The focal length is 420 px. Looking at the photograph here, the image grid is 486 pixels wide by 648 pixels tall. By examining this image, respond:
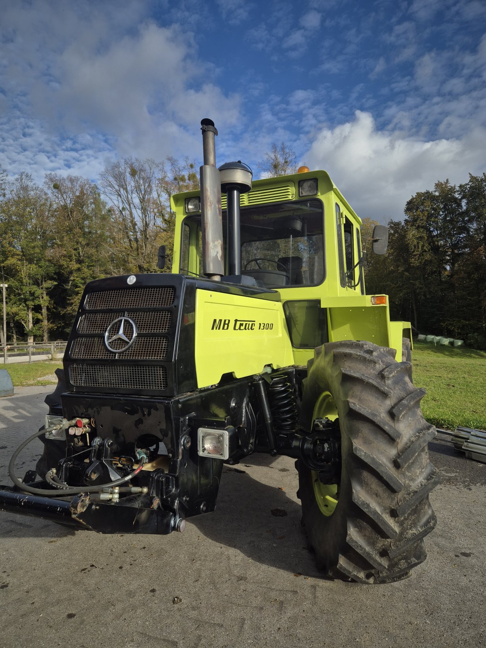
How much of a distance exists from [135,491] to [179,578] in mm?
770

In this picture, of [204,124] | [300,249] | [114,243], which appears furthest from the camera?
[114,243]

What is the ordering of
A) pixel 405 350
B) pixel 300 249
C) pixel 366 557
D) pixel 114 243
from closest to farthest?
pixel 366 557, pixel 300 249, pixel 405 350, pixel 114 243

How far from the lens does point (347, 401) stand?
2.26 meters

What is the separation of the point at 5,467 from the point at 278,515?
3.21m

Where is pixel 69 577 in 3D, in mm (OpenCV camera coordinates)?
(-1080, 1580, 2643)

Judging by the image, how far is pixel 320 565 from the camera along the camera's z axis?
2.55 meters

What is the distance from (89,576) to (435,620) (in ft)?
6.59

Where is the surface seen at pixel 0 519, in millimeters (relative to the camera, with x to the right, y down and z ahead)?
(-2019, 1625, 3523)

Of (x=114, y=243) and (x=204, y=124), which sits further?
(x=114, y=243)

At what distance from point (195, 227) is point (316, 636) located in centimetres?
354

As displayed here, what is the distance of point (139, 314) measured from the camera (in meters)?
2.56

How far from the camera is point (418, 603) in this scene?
2336 mm

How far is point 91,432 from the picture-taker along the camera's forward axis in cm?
263

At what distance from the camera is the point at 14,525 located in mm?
3422

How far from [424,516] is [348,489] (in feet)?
1.35

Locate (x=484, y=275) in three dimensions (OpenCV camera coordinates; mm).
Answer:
(13716, -2766, 24016)

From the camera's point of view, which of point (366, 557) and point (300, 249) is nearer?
point (366, 557)

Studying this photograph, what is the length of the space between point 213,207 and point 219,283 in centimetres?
55

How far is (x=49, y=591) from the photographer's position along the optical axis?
2.50 meters

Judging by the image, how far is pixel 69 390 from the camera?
9.05 feet

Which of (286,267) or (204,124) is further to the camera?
(286,267)

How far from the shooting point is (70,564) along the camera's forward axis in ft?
9.16
